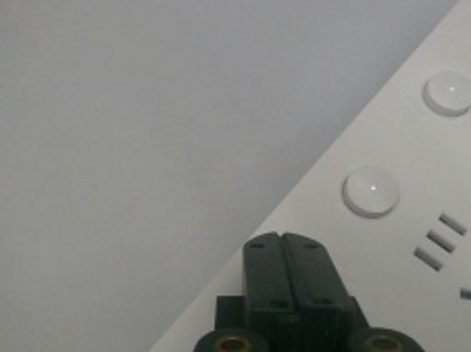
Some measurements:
the round button at column 369, row 194 distance from lens - 12 cm
